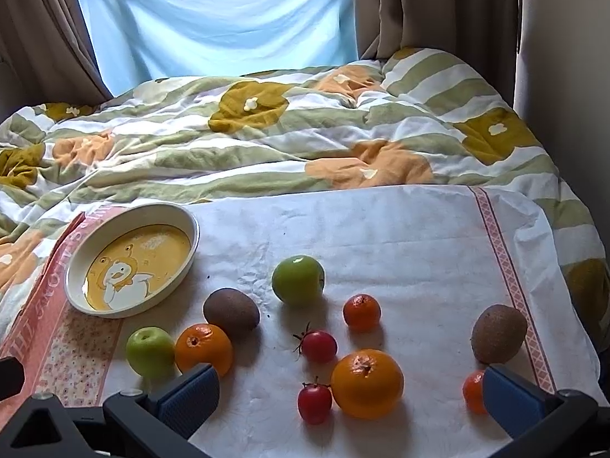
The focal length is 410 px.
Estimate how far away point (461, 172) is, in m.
0.885
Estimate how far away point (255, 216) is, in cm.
55.6
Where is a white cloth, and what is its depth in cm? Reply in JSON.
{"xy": [413, 245], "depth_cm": 49.6}
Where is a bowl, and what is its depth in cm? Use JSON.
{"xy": [137, 255], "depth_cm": 50.9}
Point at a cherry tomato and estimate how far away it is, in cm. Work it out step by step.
Pixel: (315, 397)
Edge pixels: (297, 404), (331, 404)
Size in the image = 331 - 297 = 34 px
True size ≈ 3.0 cm
Distance from the camera = focal length · true size / size in the image = 410 · 3.0 / 34 = 36.2 cm
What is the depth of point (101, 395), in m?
0.373
